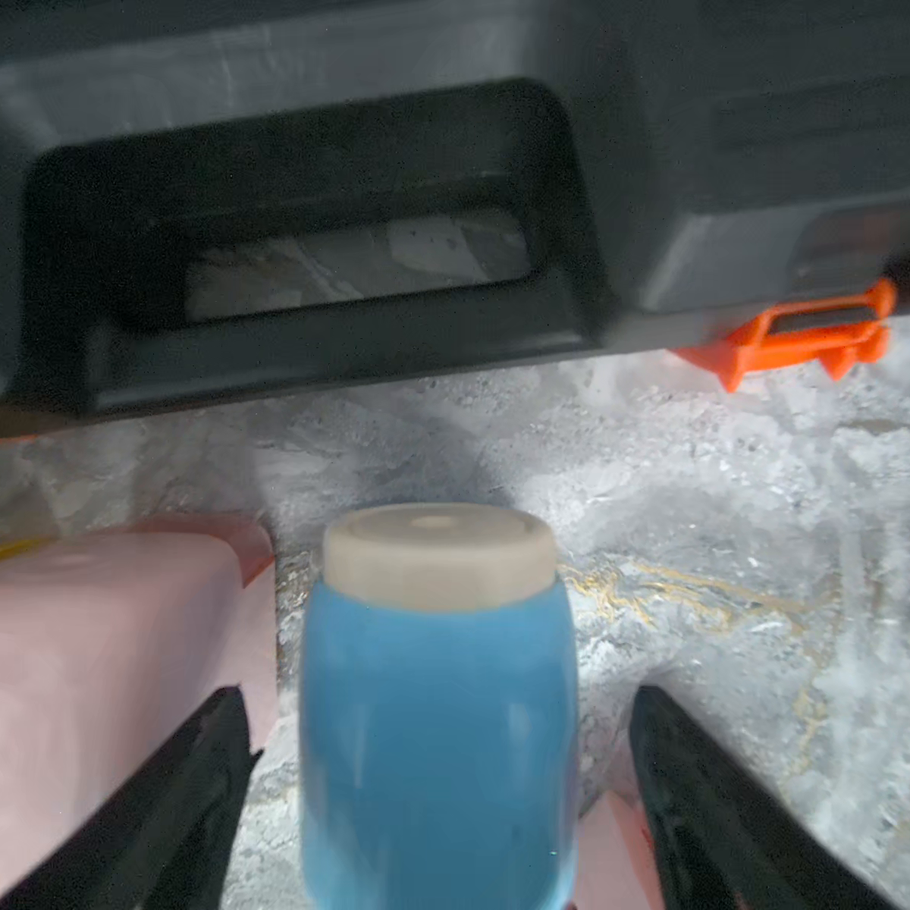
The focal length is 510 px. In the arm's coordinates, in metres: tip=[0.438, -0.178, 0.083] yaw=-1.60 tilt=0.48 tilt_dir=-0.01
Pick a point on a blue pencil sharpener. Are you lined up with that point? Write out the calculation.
Blue pencil sharpener: pixel (437, 764)
Going straight down, the gripper lands at: (441, 718)
Gap right in the picture ~ 0.000 m
Gap up in the picture ~ -0.001 m
Picture right, in the arm's axes = (cos(yaw), sin(yaw)) = (cos(-1.60), sin(-1.60)) = (-0.029, -1.000)
Picture up, in the arm's axes = (-sin(yaw), cos(yaw)) = (1.000, -0.029)
Move = gap right * picture right + gap up * picture up = 0.000 * (-0.029, -1.000) + (-0.001) * (1.000, -0.029) = (-0.001, 0.000) m
New position = tip + move = (0.438, -0.178) + (-0.001, 0.000) = (0.437, -0.178) m
Distance to move = sqrt((-0.001)**2 + 0.000**2) = 0.001 m
Lined up (within 0.02 m)? 0.001 < 0.02, so yes
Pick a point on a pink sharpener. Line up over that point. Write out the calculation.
Pink sharpener: pixel (55, 676)
Going straight down, the gripper lands at: (441, 718)
Gap right in the picture ~ -0.069 m
Gap up in the picture ~ 0.009 m
Picture right, in the arm's axes = (cos(yaw), sin(yaw)) = (cos(-1.60), sin(-1.60)) = (-0.029, -1.000)
Picture up, in the arm's axes = (-sin(yaw), cos(yaw)) = (1.000, -0.029)
Move = gap right * picture right + gap up * picture up = -0.069 * (-0.029, -1.000) + 0.009 * (1.000, -0.029) = (0.011, 0.069) m
New position = tip + move = (0.438, -0.178) + (0.011, 0.069) = (0.449, -0.109) m
Distance to move = sqrt(0.011**2 + 0.069**2) = 0.070 m
Lined up before the move (within 0.02 m)? 0.070 >= 0.02, so no
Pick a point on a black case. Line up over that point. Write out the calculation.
Black case: pixel (274, 157)
Going straight down, the gripper lands at: (441, 718)
Gap right in the picture ~ -0.035 m
Gap up in the picture ~ 0.105 m
Picture right, in the arm's axes = (cos(yaw), sin(yaw)) = (cos(-1.60), sin(-1.60)) = (-0.029, -1.000)
Picture up, in the arm's axes = (-sin(yaw), cos(yaw)) = (1.000, -0.029)
Move = gap right * picture right + gap up * picture up = -0.035 * (-0.029, -1.000) + 0.105 * (1.000, -0.029) = (0.106, 0.032) m
New position = tip + move = (0.438, -0.178) + (0.106, 0.032) = (0.544, -0.146) m
Distance to move = sqrt(0.106**2 + 0.032**2) = 0.111 m
Lined up before the move (within 0.02 m)? 0.111 >= 0.02, so no
